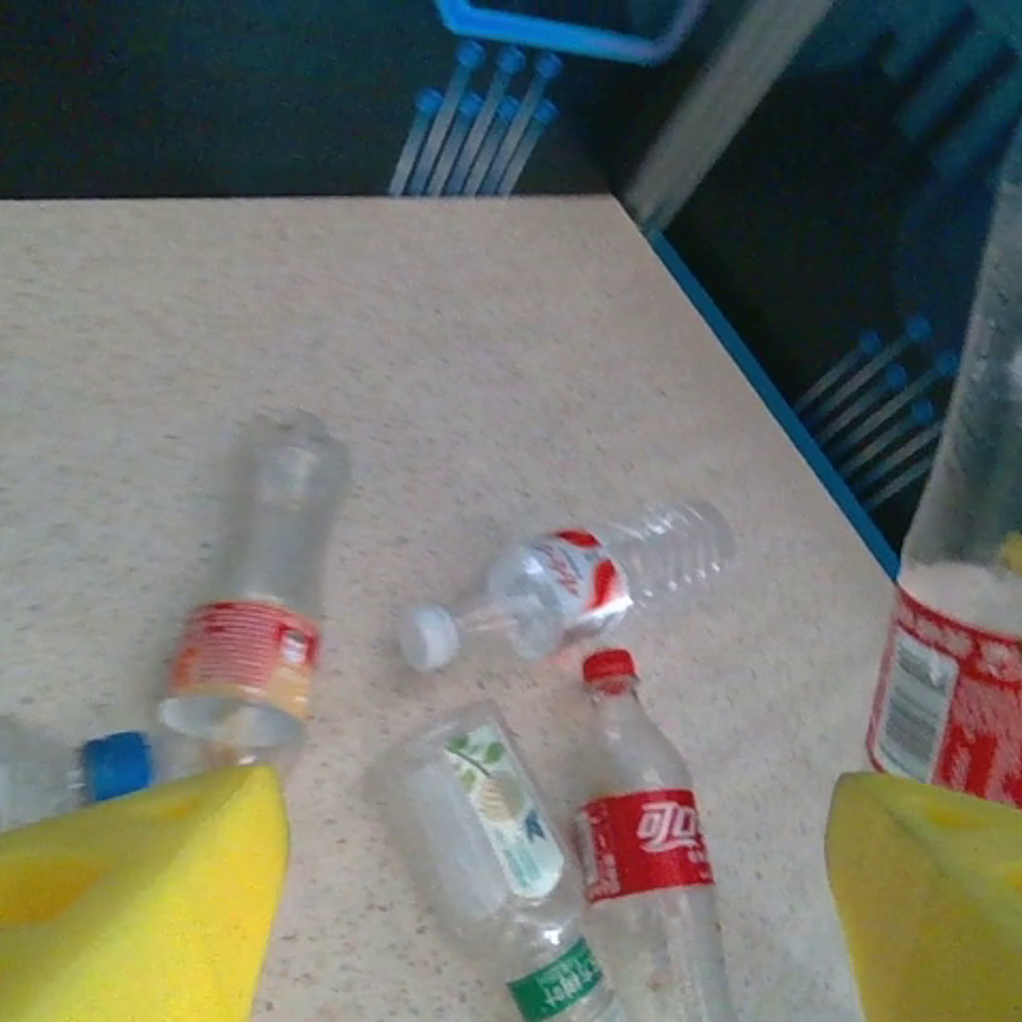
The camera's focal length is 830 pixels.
**Question:** In pixel coordinates where y counts downward from the top row, which of the red-labelled bottle at x=639, y=835 or the small white cap at x=426, y=633 has the smaller y value?
**Answer:** the small white cap

**Question:** Is this statement true or false: the red-labelled bottle at x=639, y=835 is not to the right of the small white cap at x=426, y=633?
**Answer:** false

**Question:** A lid slides in horizontally and hides the red-labelled bottle at x=639, y=835 only after hiding the small white cap at x=426, y=633. From which side of the image does it enter: left or right?
**Answer:** left

